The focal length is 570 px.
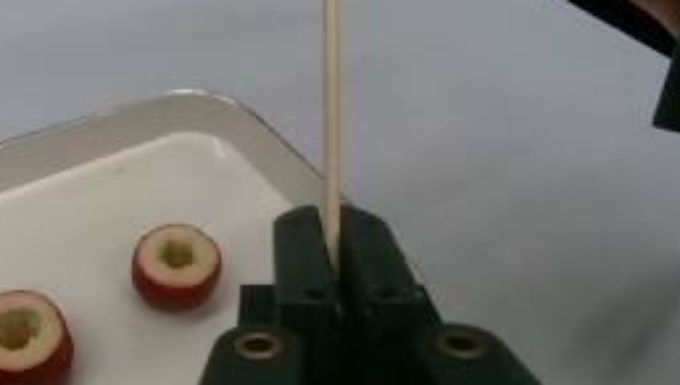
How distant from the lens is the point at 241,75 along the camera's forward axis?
297mm

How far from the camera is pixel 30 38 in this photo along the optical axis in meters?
0.274

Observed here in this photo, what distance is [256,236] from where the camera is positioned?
0.723 feet

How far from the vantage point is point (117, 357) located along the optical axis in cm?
17.0

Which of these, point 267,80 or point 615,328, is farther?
point 267,80

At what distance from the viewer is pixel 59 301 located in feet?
0.582

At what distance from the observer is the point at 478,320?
22.3cm

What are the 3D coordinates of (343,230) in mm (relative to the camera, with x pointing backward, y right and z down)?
(-94, 0, 6)

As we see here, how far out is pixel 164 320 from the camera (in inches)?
7.22

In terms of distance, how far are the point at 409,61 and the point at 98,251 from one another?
219 mm

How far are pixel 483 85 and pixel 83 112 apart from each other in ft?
0.731

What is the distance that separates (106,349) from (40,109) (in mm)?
126

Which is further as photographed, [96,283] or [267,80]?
[267,80]

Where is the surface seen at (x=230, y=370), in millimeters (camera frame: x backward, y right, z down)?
(-64, -13, 21)

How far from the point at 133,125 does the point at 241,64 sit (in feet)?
0.288

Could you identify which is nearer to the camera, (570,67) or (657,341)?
(657,341)

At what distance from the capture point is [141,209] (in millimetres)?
214

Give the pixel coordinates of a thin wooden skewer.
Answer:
(330,64)
